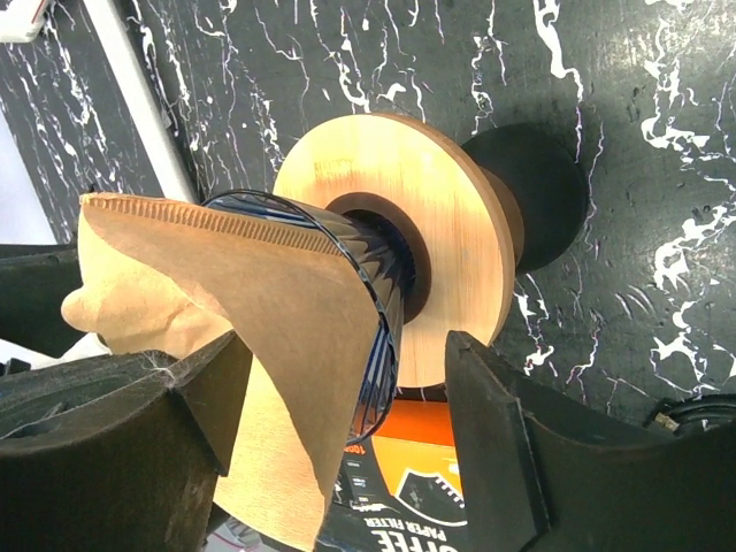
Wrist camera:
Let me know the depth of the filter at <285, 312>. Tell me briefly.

Maybe 132 mm.

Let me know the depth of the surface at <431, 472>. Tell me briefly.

Maybe 366 mm.

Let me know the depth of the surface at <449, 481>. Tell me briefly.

Maybe 358 mm.

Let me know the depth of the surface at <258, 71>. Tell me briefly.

Maybe 411 mm.

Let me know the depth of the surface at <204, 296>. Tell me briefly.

Maybe 127 mm.

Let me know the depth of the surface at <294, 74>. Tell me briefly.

Maybe 389 mm.

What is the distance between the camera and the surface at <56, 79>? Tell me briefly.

Estimated at 622 mm.

